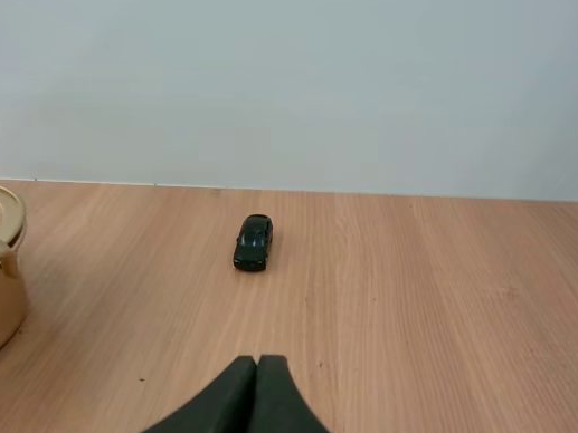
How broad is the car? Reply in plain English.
29 mm or so.
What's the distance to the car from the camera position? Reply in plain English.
I'd estimate 379 mm.
